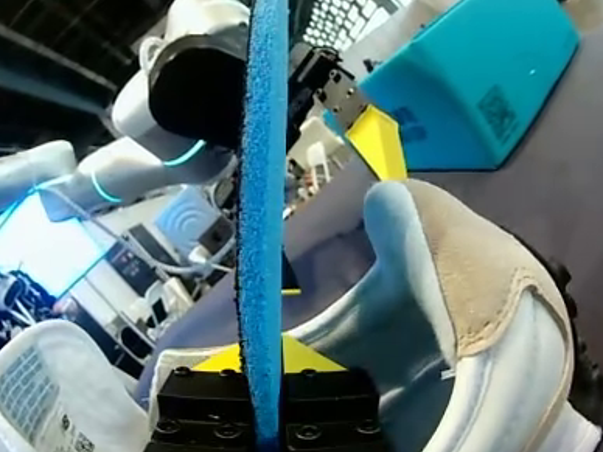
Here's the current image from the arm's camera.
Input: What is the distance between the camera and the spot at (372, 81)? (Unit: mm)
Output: ~342 mm
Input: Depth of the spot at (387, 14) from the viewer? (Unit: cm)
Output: ~544.7 cm
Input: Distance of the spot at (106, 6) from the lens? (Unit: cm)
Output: ~370.4 cm
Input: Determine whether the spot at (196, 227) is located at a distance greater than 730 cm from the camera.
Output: no
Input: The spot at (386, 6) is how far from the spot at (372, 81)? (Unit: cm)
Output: ~674.0 cm
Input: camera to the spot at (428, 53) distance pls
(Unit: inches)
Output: ~9.5 in
